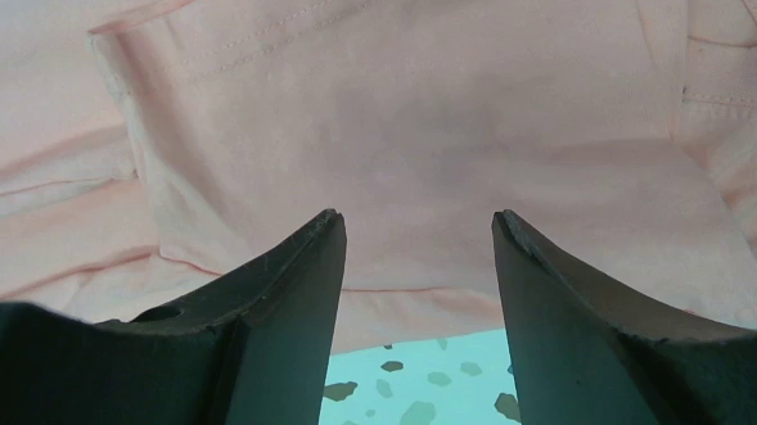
**How far does the hand need to go straight ahead to be even with the cloth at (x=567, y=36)? Tell me briefly.**
Around 6.9 centimetres to go.

**Can you confirm the cloth lies to the right of the end effector? Return a boolean.**
True

